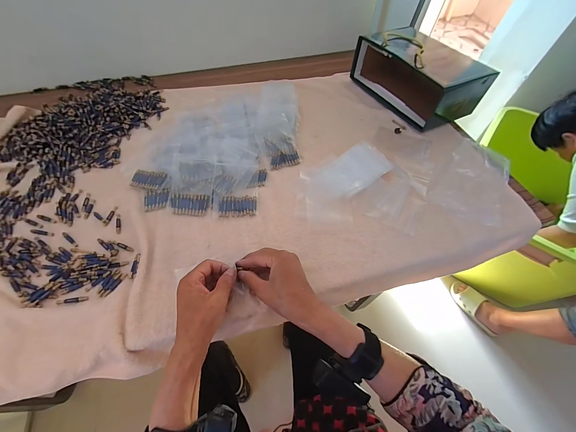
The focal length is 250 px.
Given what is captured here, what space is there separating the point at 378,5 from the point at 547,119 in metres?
1.981

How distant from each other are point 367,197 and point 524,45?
4.447ft

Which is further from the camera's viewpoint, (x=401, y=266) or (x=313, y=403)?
(x=313, y=403)

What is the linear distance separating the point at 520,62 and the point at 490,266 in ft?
3.122

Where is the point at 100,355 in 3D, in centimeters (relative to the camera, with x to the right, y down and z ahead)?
(-24.3, 18.1, 32.8)

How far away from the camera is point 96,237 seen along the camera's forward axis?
0.420m

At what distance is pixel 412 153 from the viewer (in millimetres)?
534

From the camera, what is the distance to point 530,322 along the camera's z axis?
35.32 inches

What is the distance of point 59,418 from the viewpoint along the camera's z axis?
88.0 cm

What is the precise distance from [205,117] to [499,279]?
1348 mm

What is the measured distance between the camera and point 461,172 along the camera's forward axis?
491 mm

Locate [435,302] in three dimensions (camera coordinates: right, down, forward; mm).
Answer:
(708, 412, 1216)

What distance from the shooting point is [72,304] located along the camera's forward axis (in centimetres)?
36.1

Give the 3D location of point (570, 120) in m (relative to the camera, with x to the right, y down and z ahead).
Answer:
(0.925, -0.312, 0.832)

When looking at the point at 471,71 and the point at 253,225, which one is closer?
the point at 253,225

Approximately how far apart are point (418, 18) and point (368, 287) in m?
2.249

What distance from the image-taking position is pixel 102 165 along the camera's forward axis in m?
0.513

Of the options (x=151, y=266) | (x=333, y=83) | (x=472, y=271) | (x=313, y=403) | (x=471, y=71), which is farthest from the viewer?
(x=472, y=271)

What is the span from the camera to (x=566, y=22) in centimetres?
99.9

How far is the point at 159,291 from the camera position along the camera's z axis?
1.227ft

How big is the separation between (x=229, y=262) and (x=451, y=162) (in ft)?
1.506

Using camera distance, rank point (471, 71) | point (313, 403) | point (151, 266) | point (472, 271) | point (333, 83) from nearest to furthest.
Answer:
point (151, 266) → point (313, 403) → point (471, 71) → point (333, 83) → point (472, 271)

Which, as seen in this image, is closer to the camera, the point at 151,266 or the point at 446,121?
the point at 151,266
